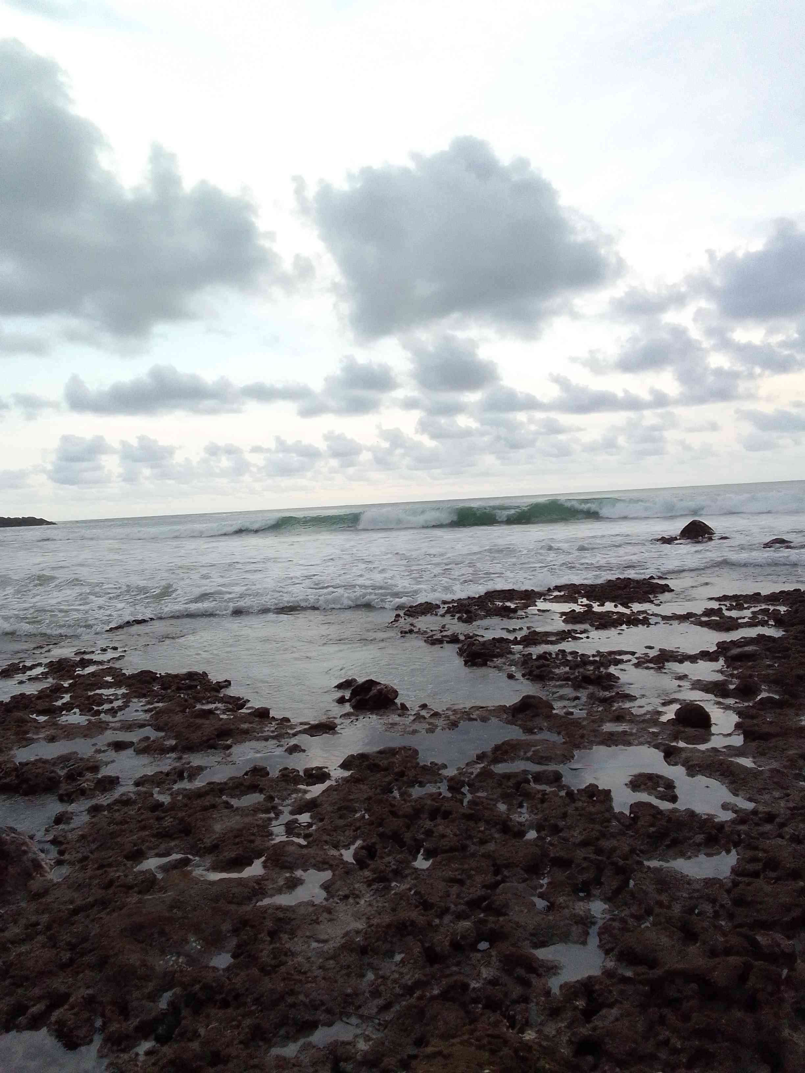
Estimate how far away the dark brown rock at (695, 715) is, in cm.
563.3
